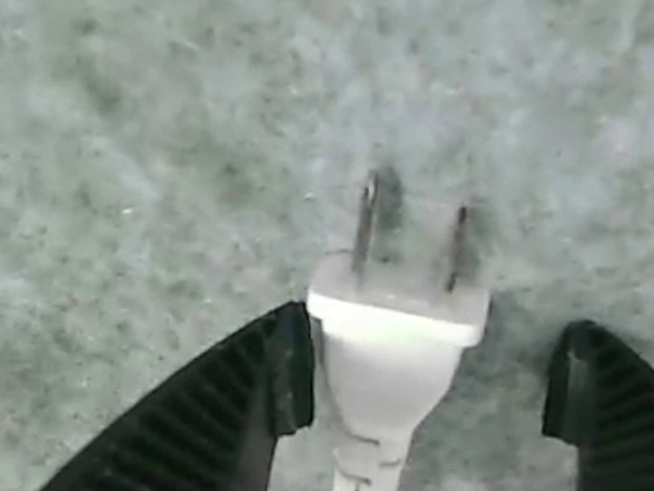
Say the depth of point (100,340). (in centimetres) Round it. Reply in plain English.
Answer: Point (100,340) lies at roughly 14 centimetres from the camera.
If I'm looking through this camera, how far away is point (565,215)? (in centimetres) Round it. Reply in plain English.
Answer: Relative to the camera, point (565,215) sits at a depth of 10 centimetres.
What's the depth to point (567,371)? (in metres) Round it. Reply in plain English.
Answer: Point (567,371) lies at roughly 0.10 metres from the camera.
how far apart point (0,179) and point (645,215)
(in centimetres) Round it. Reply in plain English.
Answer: The distance separating point (0,179) and point (645,215) is roughly 9 centimetres.
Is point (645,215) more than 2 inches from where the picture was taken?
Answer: yep
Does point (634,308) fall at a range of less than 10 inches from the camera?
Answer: yep
